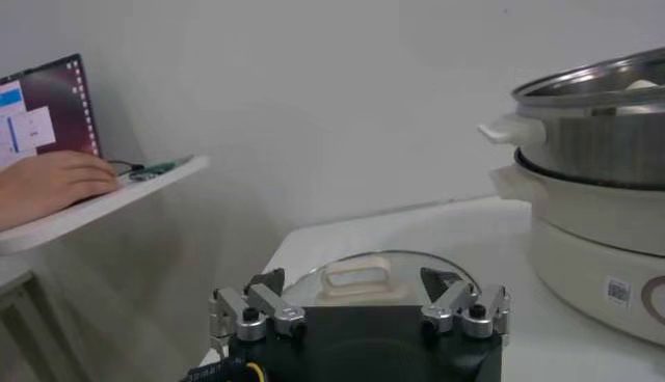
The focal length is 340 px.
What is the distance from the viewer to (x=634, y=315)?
283 mm

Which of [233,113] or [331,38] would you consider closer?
[331,38]

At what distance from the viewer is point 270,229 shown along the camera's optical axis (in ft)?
2.578

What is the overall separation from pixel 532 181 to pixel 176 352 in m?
1.019

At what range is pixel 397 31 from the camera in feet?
1.998

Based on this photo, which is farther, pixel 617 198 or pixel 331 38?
pixel 331 38

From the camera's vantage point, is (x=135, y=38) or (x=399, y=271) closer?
(x=399, y=271)

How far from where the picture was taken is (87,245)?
899 mm

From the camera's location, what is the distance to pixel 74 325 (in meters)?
1.007

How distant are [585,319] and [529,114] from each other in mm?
209

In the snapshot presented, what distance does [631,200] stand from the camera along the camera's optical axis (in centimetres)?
25.5

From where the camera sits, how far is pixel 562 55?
22.55 inches

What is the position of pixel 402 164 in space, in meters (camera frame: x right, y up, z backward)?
(0.134, 0.059, -0.685)

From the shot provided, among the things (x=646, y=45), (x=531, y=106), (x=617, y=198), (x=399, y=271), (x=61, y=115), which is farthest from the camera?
(x=61, y=115)

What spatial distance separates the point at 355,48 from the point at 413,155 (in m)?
0.229

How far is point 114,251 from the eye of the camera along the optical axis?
88.9 centimetres

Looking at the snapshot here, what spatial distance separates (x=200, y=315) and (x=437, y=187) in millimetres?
694

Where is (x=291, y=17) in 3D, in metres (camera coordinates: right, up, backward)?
(-0.083, 0.331, -0.635)

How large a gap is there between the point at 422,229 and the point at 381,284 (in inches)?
8.79

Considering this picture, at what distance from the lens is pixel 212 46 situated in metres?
0.680

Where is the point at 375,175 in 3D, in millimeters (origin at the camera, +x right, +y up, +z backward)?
(82, 38, -702)

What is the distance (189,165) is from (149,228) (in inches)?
14.70

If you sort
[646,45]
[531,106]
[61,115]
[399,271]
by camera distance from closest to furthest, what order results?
1. [531,106]
2. [399,271]
3. [646,45]
4. [61,115]
